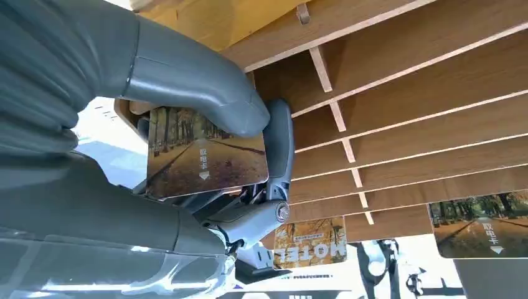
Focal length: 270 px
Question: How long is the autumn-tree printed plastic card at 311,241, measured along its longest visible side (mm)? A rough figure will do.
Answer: 55

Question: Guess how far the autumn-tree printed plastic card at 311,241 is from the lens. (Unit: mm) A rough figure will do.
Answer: 199

